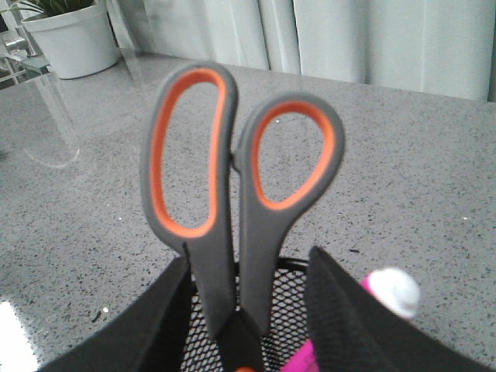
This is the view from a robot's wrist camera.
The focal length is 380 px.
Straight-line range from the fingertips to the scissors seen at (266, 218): 1 inch.
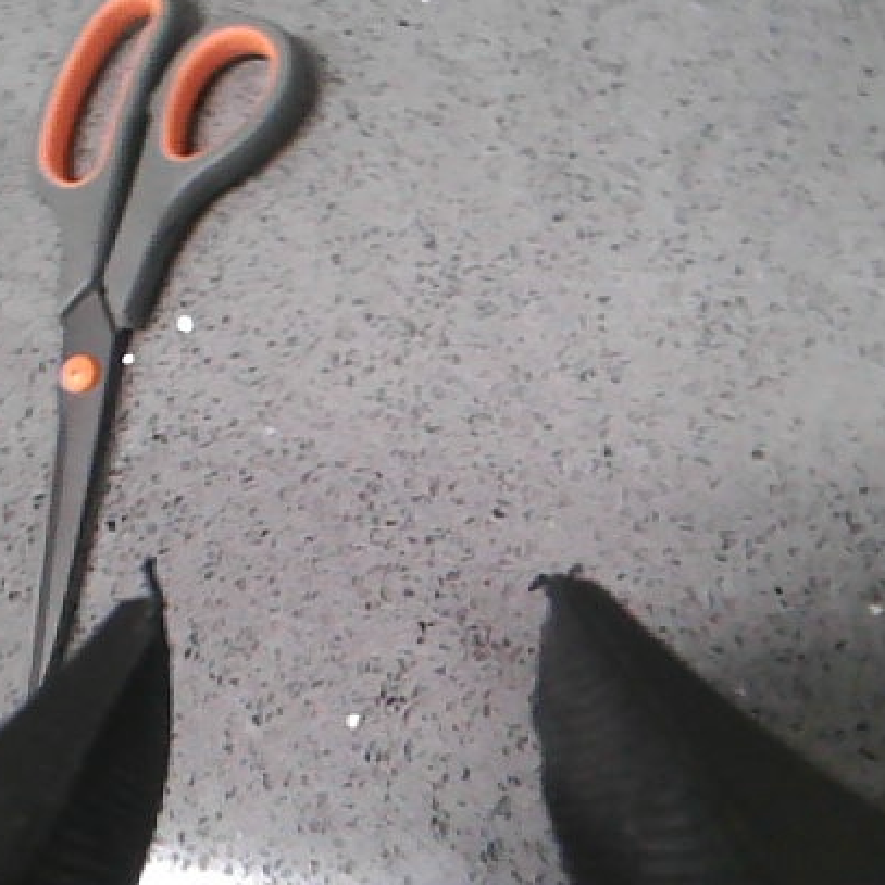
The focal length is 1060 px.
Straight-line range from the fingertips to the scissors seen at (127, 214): 8 inches.
